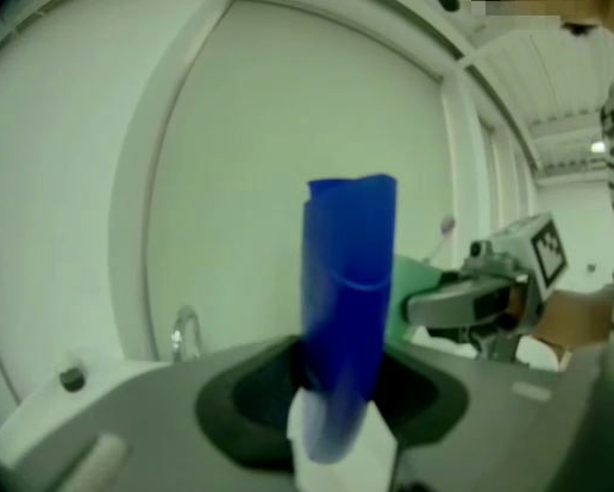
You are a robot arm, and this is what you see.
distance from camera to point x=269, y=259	0.603 m
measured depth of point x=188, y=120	0.511 m
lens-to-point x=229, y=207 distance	0.563 m
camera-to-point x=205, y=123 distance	0.528 m
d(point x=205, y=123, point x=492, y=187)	2.183 m
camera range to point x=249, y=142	0.575 m
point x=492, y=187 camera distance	1.138 m
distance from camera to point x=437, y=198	0.869 m
